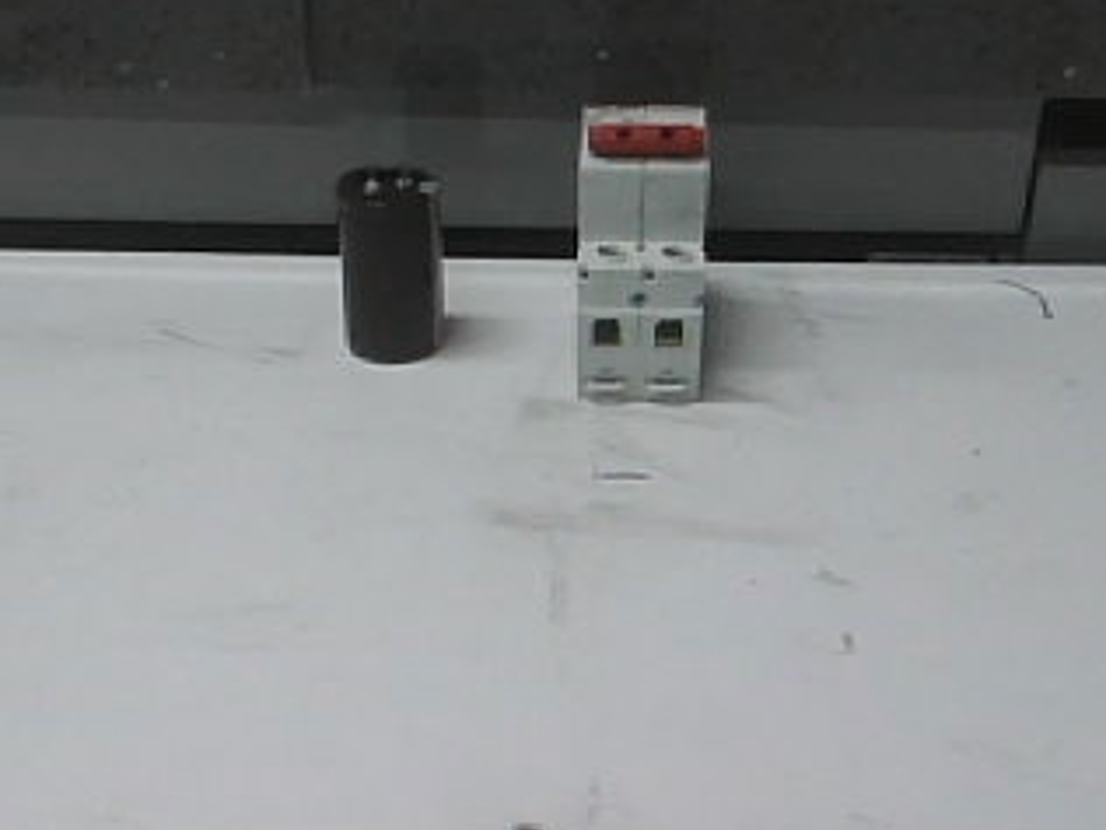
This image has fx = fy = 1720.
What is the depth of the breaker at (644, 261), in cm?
47.3
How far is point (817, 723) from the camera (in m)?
0.374
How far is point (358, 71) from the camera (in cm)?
53.4
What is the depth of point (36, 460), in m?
0.471
